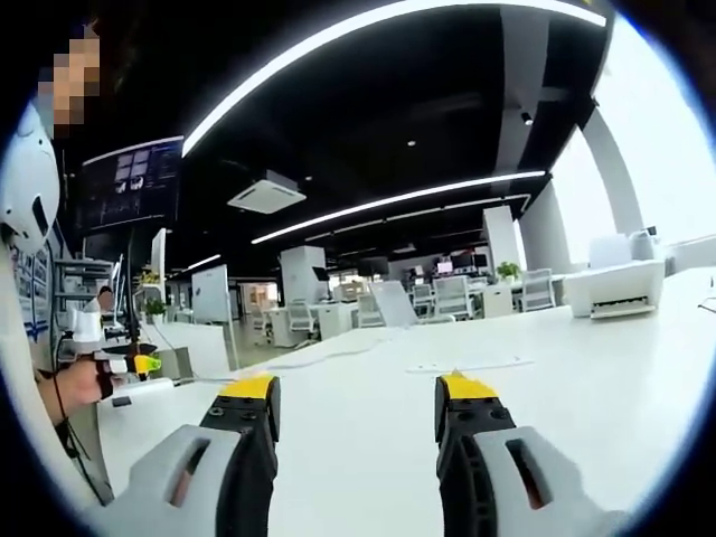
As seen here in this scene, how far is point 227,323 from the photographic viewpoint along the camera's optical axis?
211.8 centimetres

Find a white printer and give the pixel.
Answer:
[614,288]

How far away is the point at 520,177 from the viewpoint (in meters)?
3.34

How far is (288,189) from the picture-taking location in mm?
3134

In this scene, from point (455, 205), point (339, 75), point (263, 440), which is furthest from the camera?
point (455, 205)

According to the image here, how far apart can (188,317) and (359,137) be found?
4.99m

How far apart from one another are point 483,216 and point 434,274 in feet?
6.23

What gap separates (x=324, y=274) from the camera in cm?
490.9

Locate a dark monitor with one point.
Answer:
(132,185)

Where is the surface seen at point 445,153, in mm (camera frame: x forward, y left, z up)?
(2948, -1288, 1719)

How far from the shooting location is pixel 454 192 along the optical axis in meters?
4.30

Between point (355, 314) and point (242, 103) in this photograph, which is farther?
point (355, 314)

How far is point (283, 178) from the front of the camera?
121.65 inches

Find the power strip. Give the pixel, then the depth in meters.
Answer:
(463, 365), 0.465 meters

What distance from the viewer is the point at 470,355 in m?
0.52

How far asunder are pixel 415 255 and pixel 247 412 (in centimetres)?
560.1

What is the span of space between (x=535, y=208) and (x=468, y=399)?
19.065 ft

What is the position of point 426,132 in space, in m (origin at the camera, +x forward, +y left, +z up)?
(2.495, -0.873, 1.751)

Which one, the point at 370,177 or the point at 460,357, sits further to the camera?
the point at 370,177

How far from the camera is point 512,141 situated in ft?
8.04
